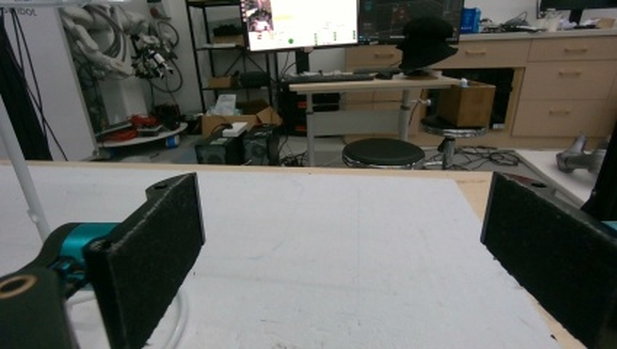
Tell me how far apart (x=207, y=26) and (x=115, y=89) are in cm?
109.4

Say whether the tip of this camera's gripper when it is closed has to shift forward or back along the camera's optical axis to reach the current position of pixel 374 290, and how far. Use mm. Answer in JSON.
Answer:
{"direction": "forward", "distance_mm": 129}

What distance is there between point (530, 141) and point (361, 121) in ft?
4.819

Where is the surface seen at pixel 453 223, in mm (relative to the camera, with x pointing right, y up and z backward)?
(149, -51, -324)

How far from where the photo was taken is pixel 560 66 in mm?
2233

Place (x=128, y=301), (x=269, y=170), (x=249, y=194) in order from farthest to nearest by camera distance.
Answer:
(x=269, y=170), (x=249, y=194), (x=128, y=301)

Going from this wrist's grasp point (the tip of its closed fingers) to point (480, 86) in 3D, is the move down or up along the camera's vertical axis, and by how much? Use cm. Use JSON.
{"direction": "up", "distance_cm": 39.4}

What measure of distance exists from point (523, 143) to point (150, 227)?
295.2cm

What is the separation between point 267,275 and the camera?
0.854ft

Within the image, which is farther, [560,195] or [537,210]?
[560,195]

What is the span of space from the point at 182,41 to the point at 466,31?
2.630m

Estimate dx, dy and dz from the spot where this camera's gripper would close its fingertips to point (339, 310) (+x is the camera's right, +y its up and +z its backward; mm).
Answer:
(14, -91, -112)

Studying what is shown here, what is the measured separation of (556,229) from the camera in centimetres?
7.2

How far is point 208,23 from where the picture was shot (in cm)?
315.2

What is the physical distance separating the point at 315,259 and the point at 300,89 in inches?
48.25

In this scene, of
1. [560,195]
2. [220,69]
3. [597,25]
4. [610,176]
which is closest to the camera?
[610,176]

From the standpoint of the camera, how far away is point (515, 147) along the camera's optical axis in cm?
248.0

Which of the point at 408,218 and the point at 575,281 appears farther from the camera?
the point at 408,218

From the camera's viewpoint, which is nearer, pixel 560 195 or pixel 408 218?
pixel 408 218

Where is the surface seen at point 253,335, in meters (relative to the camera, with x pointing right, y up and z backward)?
(-0.036, -0.106, -0.207)

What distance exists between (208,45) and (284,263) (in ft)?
10.414

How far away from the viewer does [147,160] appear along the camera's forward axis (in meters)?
2.563

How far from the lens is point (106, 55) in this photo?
243.5 centimetres

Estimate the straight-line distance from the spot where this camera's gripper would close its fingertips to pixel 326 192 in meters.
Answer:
0.290

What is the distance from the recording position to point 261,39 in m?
1.696

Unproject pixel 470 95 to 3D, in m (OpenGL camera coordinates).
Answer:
(0.724, 0.351, -1.402)

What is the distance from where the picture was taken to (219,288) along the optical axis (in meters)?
0.248
